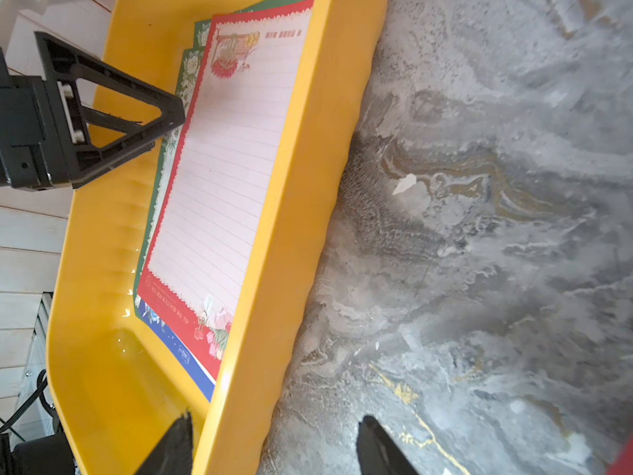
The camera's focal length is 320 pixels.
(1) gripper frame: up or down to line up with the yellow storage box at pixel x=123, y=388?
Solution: Down.
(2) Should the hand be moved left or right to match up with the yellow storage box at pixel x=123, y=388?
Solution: Left.
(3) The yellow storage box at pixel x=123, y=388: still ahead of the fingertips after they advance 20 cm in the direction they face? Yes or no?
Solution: No.
